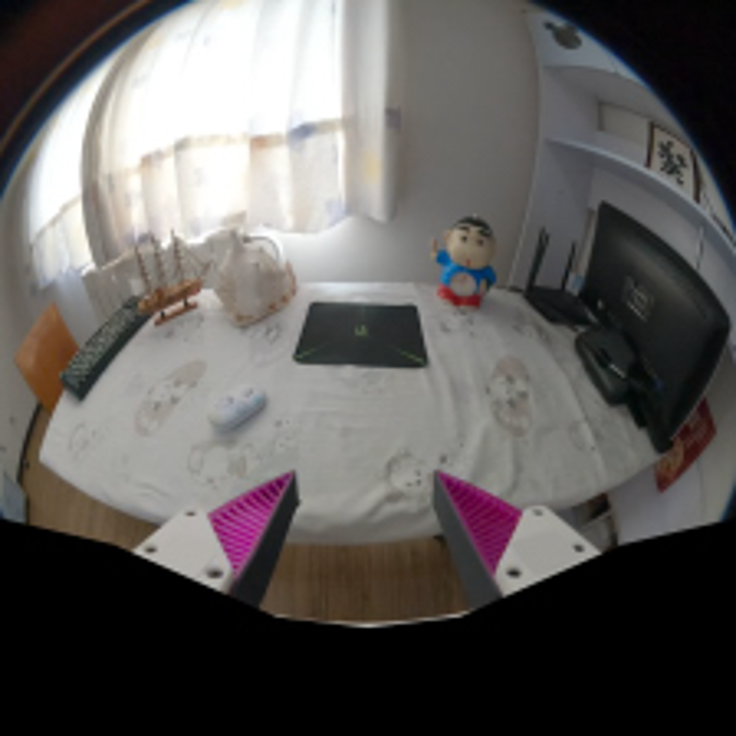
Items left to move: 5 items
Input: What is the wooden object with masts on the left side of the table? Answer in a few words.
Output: A model sailing ship
Input: 30 inches — is the point at (573,448) closer than that to the camera? (yes/no)
Output: Yes
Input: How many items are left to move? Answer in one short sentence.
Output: There are 5 items left to move.
Input: Kindly provide the distance between the white patterned tablecloth at (395,422) and the point at (596,343). Reply in plain English.
Output: Best guess: 21.0 inches.
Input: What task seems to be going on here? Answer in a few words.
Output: Gripper approaching items on a table
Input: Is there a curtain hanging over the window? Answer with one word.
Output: Yes
